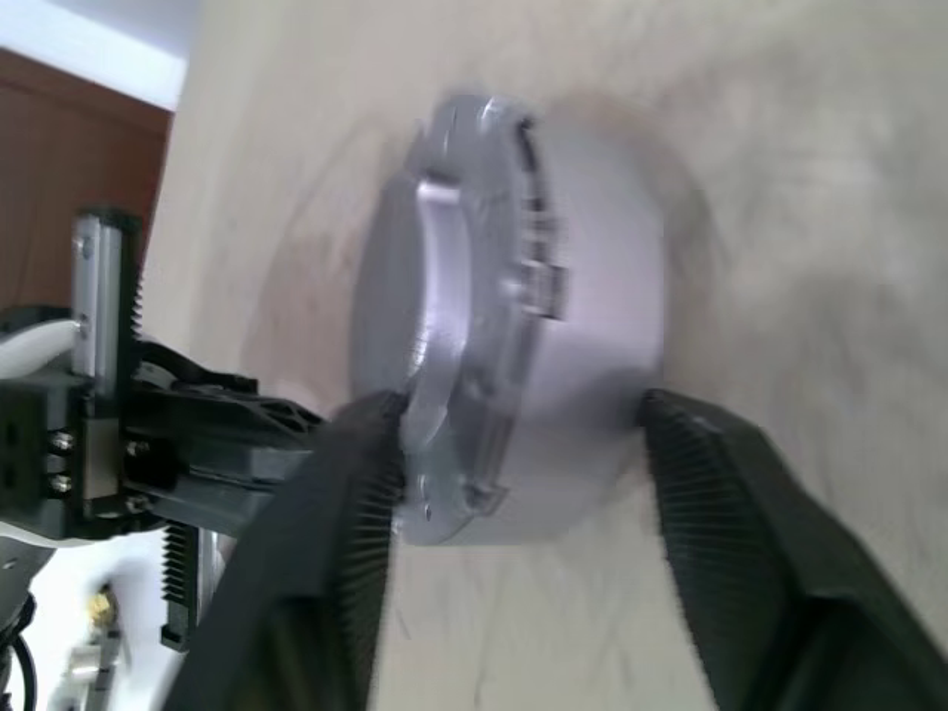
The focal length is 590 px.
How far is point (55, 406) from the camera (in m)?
0.14
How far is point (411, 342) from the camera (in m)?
0.11
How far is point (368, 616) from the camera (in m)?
0.07
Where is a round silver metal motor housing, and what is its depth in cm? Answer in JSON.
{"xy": [511, 288], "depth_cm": 9.4}
